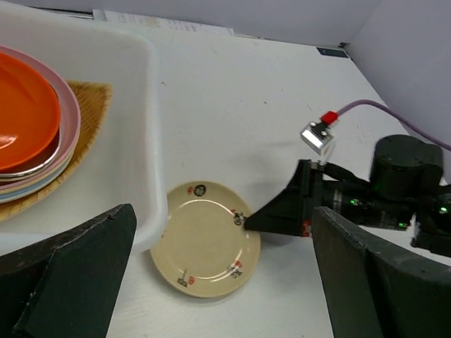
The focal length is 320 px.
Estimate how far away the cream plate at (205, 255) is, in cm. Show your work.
Actual span ≈ 15.4 cm
Opposite edges: (192, 294), (225, 187)
Apparent span = √((225 - 192)² + (294 - 187)²) = 112 px
Depth = focal length × actual span / apparent span = 320 × 15.4 / 112 = 44.0 cm
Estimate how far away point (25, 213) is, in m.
0.37
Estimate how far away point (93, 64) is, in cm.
43.0
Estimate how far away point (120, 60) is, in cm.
42.9
